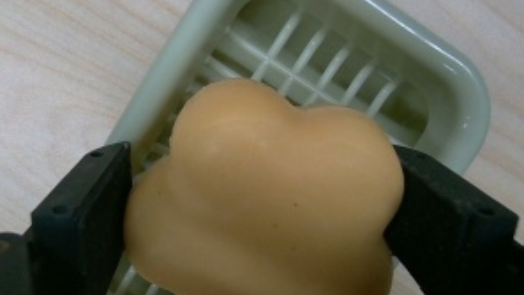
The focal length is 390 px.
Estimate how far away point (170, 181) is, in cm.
7.8
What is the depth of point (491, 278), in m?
0.07
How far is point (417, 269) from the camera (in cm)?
8.0
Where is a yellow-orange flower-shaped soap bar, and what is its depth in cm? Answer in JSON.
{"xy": [263, 207], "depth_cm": 7.4}
